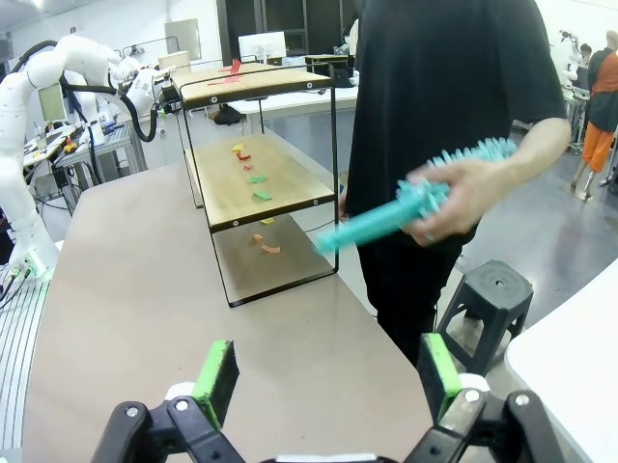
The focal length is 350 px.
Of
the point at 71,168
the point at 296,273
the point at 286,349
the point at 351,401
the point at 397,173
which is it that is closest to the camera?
the point at 351,401

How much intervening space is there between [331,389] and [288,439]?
0.302ft

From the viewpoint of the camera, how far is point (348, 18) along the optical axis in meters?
5.612

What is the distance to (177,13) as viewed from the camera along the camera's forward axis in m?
5.031

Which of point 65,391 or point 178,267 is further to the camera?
point 178,267

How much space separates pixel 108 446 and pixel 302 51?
6.783 metres

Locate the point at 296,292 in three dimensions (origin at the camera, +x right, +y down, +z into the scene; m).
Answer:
(-0.017, 0.092, 0.596)

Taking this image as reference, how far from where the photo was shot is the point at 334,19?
5563 mm

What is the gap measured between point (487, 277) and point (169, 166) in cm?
126.2

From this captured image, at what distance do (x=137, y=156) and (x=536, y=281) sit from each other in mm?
2792

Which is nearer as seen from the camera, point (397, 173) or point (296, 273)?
point (296, 273)

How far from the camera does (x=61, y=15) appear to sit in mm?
4288

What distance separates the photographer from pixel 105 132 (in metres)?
2.313

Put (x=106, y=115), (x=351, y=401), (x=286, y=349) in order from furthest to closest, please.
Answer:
1. (x=106, y=115)
2. (x=286, y=349)
3. (x=351, y=401)

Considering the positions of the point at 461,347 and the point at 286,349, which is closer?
the point at 286,349

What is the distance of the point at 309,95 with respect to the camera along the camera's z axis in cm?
201.5

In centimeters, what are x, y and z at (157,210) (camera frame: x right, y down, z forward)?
(-40.3, -7.8, 88.6)

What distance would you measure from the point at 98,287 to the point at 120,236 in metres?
0.193

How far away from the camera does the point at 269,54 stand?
479.3cm

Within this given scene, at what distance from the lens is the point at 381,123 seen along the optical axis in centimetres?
68.1

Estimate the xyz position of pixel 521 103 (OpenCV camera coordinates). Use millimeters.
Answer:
(354, -224, 466)

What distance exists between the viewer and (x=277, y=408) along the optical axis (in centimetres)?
41.4

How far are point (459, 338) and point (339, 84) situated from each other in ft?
5.895
